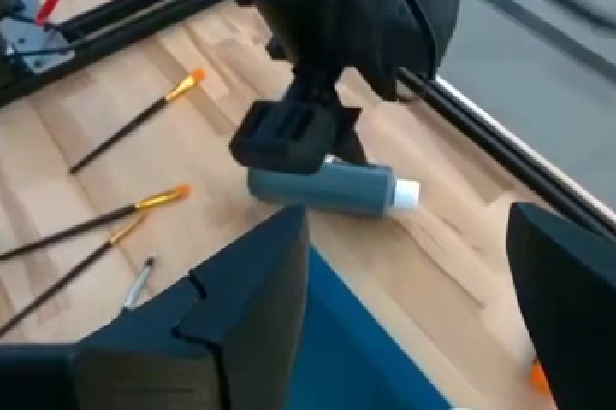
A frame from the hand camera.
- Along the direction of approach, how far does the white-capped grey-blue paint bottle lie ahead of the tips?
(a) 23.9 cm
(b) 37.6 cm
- b
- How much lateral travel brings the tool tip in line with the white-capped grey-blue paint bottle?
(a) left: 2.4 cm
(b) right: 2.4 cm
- a
